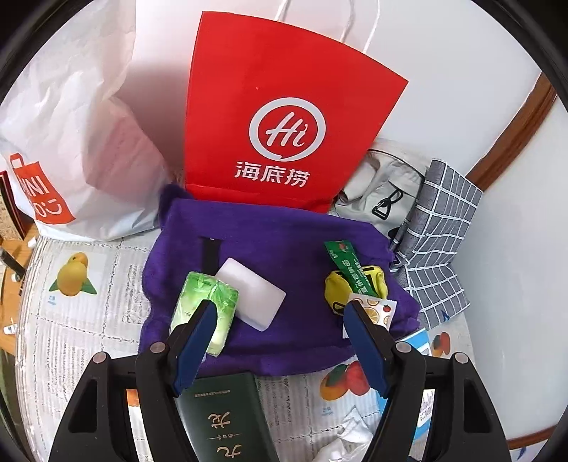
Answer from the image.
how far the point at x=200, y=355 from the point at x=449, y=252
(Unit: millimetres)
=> About 545 mm
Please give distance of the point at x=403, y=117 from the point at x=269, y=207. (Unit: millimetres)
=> About 312 mm
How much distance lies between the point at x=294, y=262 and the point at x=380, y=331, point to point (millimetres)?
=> About 229 mm
